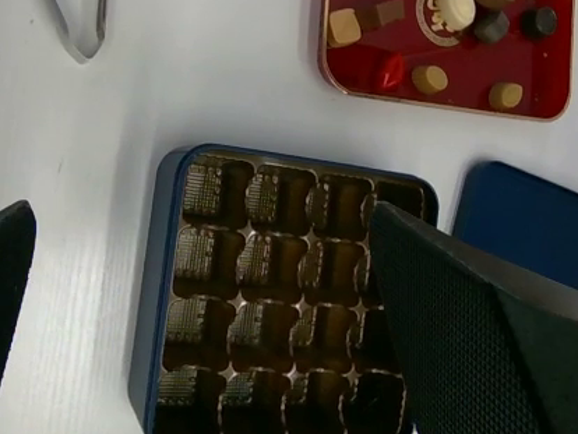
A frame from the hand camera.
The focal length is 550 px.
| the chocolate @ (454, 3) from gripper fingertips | 14.5 inches. |
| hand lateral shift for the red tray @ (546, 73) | Right 11.7 inches. |
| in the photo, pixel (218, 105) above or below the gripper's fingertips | Above. |
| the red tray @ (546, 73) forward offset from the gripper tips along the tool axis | 10.7 inches. |
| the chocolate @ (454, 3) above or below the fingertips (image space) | Above. |
